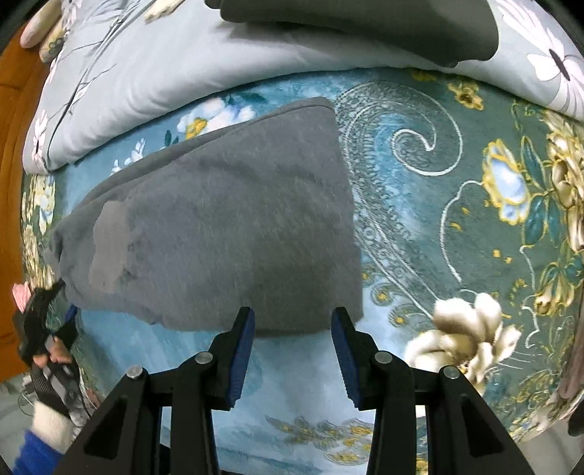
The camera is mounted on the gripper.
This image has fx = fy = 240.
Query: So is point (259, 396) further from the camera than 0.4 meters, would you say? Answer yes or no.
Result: No.
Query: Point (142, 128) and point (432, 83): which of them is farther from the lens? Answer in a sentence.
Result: Between point (142, 128) and point (432, 83), the more distant from the lens is point (142, 128).
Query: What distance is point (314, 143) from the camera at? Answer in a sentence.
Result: The depth of point (314, 143) is 0.187 meters.
